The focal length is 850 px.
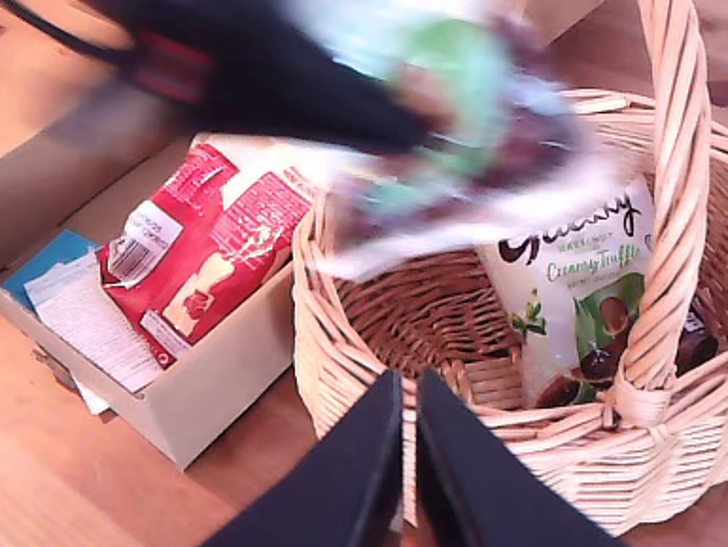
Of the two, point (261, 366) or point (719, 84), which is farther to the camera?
point (719, 84)

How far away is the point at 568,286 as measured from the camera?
0.386m

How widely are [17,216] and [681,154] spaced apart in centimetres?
41.7

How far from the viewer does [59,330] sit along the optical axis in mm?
485

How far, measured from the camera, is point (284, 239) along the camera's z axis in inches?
17.64

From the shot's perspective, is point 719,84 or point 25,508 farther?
point 719,84

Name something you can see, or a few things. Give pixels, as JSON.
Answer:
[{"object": "held bag", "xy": [432, 78]}]

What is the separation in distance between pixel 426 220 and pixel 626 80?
14.18 inches

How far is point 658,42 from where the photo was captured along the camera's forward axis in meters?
0.230

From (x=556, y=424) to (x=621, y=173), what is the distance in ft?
0.523

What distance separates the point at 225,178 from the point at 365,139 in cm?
22.5

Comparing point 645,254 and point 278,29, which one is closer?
point 278,29

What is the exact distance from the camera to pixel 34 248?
1.770 feet

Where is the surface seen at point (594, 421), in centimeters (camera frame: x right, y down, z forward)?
(8.0, 5.1, 29.6)

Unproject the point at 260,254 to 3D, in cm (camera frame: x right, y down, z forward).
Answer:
(-5.4, -1.0, 45.1)

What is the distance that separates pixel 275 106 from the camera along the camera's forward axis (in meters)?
0.262

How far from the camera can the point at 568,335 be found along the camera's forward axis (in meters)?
0.390

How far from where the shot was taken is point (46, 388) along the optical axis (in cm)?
47.5
